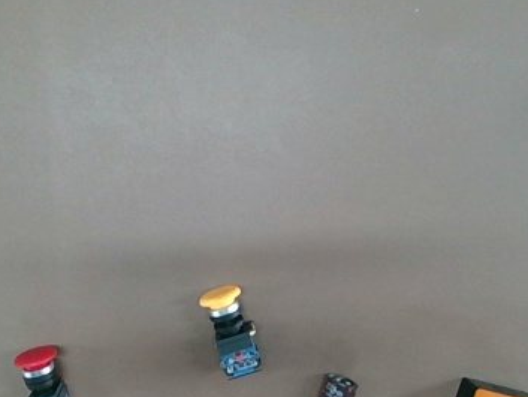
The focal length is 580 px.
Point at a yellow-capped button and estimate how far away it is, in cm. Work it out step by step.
Pixel: (223, 297)
Edge pixels: (199, 302), (240, 294)
Apparent size = sqrt((240 - 199)^2 + (302 - 294)^2) = 42 px
Actual size: about 3.8 cm
Distance from the camera = focal length * actual size / apparent size = 580 * 3.8 / 42 = 52.5 cm
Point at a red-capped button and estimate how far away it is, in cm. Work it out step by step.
Pixel: (33, 360)
Edge pixels: (20, 367), (56, 348)
Apparent size = sqrt((56 - 20)^2 + (367 - 348)^2) = 41 px
Actual size: about 3.6 cm
Distance from the camera = focal length * actual size / apparent size = 580 * 3.6 / 41 = 50.9 cm
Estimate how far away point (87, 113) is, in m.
0.514
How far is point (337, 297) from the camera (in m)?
0.546
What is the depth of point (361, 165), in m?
0.523
